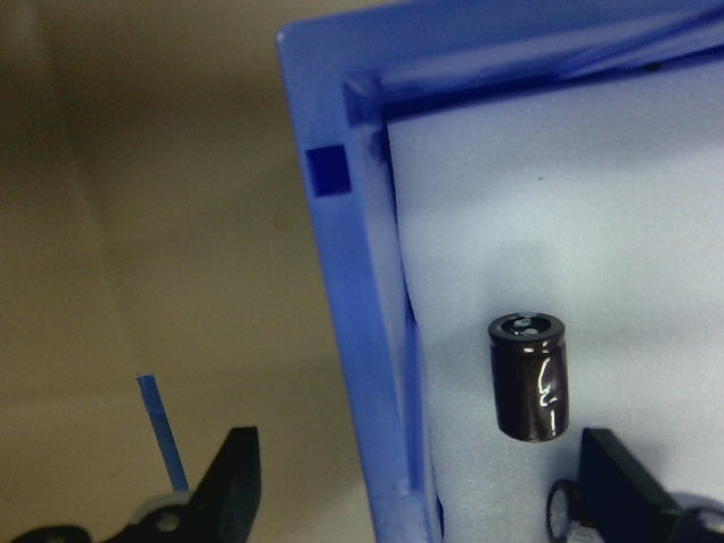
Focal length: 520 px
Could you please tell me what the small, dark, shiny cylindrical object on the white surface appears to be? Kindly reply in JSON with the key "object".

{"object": "cylindrical electronic component, apparently a capacitor"}

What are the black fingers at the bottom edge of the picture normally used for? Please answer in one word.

Gripping

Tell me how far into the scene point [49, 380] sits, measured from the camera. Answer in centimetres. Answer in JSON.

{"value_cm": 28.2}

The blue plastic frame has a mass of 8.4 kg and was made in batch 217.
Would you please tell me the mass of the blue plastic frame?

The blue plastic frame has a mass of 8.4 kg.

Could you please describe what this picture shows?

A dark, shiny cylinder stands on a white surface inside a blue plastic frame or bin, with a tan surface and a thin blue strip to the left and black gripper fingers at the bottom edge.

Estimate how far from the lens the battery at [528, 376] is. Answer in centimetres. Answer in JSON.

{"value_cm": 19.7}

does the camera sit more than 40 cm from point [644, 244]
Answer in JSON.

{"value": false}

